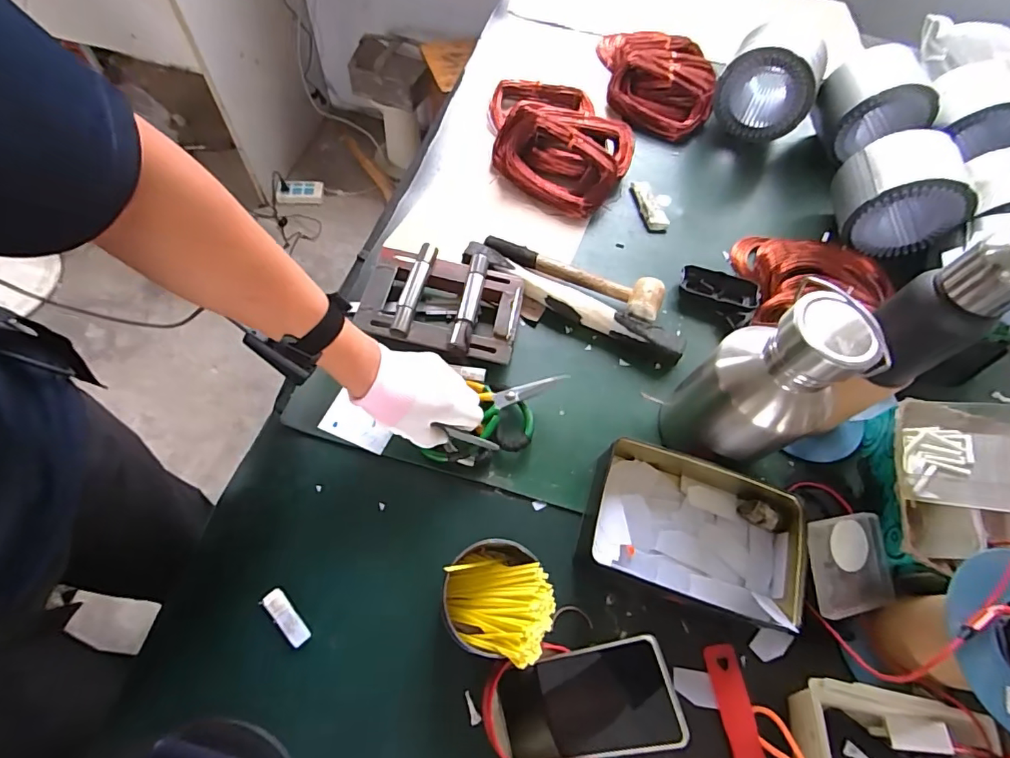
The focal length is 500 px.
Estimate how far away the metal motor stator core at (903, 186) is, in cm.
75.4
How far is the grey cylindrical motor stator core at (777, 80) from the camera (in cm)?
84.4
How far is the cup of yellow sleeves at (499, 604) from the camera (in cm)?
47.8
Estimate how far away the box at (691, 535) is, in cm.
53.1
